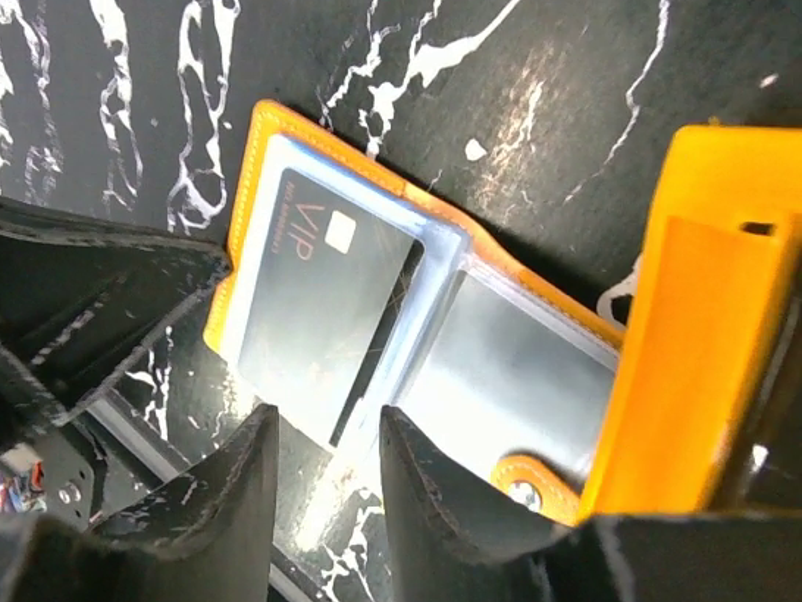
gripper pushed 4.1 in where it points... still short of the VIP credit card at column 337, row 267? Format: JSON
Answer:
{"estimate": false}
